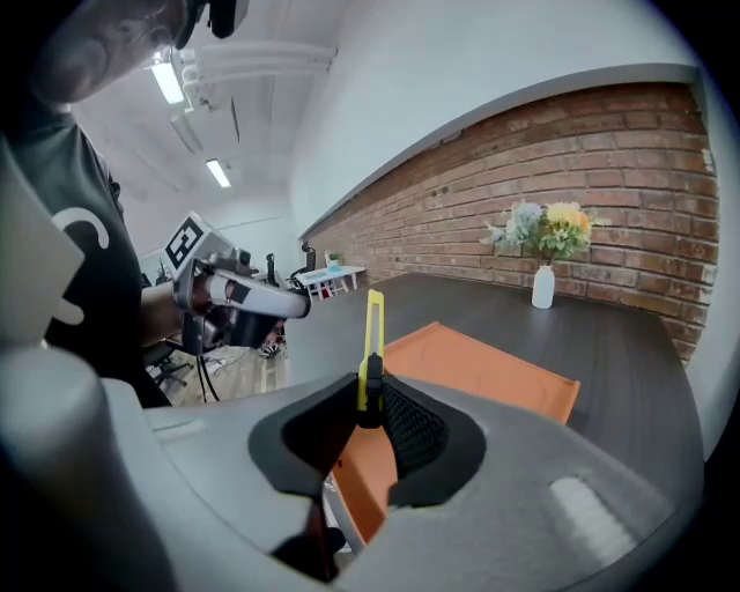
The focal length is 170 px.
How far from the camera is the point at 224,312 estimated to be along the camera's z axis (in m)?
0.184

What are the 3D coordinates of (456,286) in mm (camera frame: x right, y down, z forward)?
(371, -29, 717)

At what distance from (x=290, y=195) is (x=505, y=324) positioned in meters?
4.656

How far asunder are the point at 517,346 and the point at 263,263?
16.115 feet

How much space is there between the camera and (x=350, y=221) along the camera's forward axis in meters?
1.655

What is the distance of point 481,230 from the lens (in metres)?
0.637

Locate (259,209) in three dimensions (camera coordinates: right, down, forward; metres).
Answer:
(-2.788, -2.075, 3.698)

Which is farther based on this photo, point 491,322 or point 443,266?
point 443,266

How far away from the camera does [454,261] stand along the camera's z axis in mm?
802

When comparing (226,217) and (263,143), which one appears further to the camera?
(226,217)

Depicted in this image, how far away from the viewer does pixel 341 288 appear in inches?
68.09

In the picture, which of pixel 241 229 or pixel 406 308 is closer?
pixel 406 308

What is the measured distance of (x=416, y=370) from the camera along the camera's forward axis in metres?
0.225

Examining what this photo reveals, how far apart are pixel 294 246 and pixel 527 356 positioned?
4795mm

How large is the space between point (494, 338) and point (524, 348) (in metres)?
0.071

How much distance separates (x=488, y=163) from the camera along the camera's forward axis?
506 mm

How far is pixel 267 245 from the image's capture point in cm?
399.1

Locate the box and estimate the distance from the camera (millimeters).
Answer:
(486, 365), 197 millimeters
